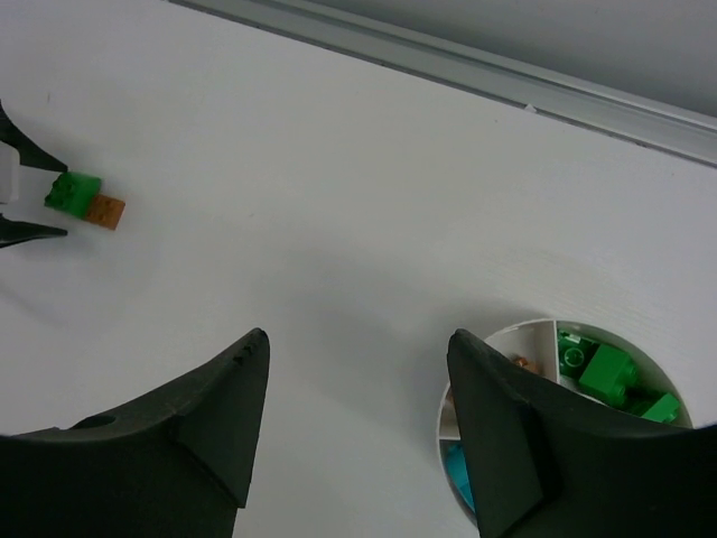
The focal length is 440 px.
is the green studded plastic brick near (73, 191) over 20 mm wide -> Yep
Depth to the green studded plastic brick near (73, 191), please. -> About 43.9 cm
